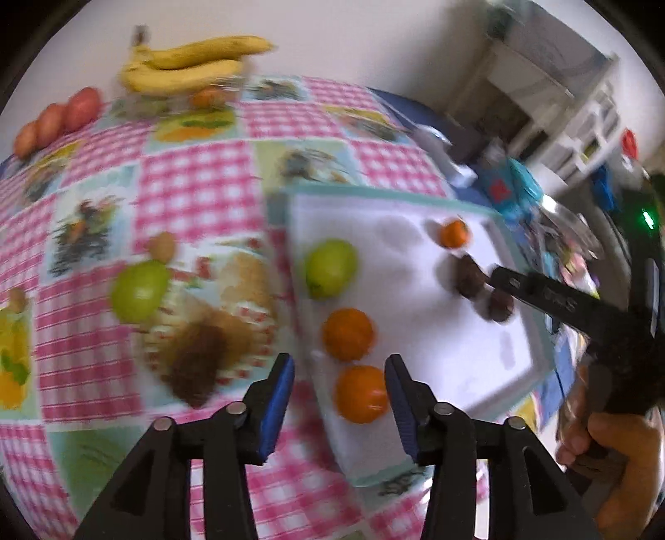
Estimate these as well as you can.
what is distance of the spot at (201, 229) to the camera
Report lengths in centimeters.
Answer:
Depth: 18.3 centimeters.
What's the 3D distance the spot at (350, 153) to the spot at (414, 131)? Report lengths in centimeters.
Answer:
Around 19.1 centimeters.
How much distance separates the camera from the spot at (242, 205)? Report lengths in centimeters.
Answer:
20.3 centimeters from the camera.
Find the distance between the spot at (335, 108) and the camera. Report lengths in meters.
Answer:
Roughly 0.320 meters.
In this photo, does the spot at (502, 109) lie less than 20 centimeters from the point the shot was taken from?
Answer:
no
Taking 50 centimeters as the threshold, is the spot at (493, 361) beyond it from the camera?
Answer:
no
